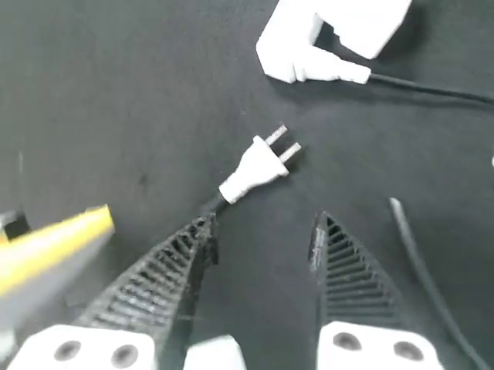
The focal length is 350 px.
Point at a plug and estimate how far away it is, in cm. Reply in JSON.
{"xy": [259, 166], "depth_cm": 19.6}
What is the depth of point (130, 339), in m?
0.075
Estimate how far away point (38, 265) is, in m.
0.141
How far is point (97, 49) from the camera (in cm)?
26.3
